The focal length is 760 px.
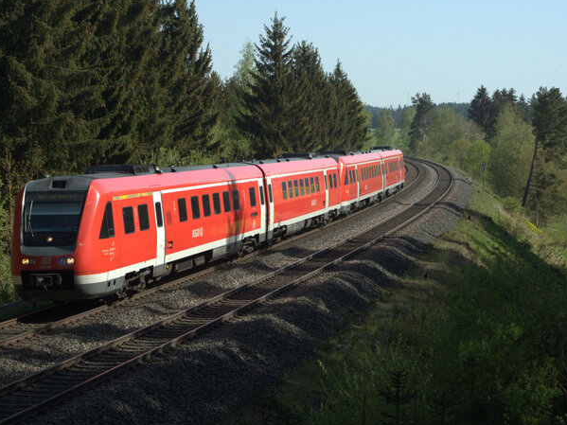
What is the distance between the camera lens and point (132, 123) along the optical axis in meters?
32.5

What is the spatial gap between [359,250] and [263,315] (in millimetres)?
10604

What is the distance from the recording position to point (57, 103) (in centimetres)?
2598

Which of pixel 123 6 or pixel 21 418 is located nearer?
pixel 21 418

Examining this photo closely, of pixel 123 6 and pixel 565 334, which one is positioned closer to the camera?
pixel 565 334

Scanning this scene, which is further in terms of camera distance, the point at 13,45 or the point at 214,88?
the point at 214,88

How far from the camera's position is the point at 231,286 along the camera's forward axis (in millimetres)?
20067

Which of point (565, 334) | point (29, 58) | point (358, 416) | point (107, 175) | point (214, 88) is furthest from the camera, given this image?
point (214, 88)

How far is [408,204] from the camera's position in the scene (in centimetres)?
4676

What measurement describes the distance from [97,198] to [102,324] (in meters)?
2.64

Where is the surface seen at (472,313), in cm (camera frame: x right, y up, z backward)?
(364, -195, -1513)

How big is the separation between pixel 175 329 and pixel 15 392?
172 inches

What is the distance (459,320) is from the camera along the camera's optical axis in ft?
47.8

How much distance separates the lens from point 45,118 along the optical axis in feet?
84.5

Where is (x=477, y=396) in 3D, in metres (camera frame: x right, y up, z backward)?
(2.62, -2.49, -10.69)

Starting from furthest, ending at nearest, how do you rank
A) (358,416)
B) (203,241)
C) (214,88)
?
(214,88) → (203,241) → (358,416)

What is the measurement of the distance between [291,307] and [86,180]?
544 cm

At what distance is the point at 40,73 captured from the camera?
86.0 feet

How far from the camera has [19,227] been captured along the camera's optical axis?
16.1 meters

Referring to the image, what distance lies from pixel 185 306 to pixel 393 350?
6.45 meters

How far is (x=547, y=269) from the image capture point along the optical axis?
1282 inches

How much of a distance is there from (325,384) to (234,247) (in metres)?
11.8

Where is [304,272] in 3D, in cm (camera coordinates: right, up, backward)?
(58, -172, -2230)
